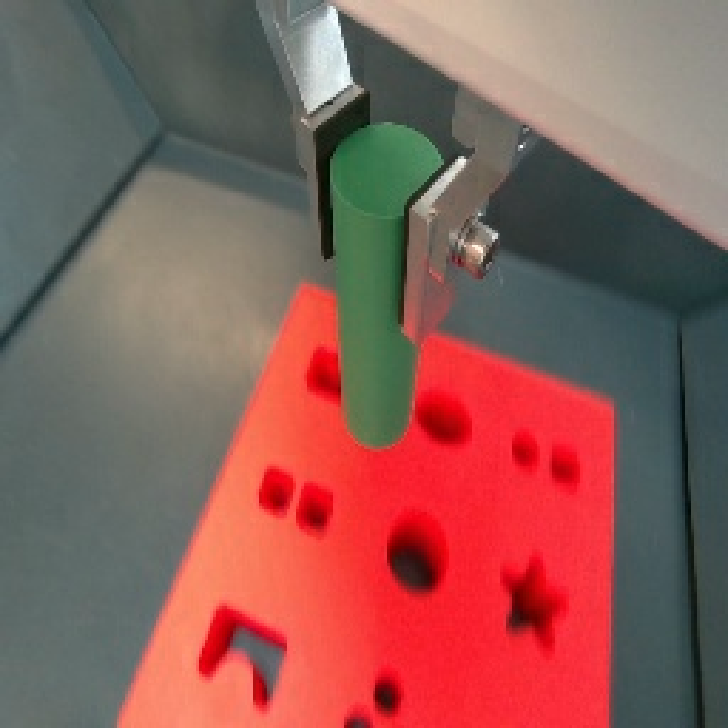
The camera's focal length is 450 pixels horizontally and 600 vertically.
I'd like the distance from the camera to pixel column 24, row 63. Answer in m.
approximately 0.388 meters
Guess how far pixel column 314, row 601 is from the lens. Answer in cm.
approximately 23.8 centimeters
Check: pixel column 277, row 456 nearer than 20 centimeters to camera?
no
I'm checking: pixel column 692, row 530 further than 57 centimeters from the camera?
no
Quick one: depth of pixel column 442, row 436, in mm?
approximately 319 millimeters
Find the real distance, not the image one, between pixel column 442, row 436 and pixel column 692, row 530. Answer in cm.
approximately 18.2 centimeters
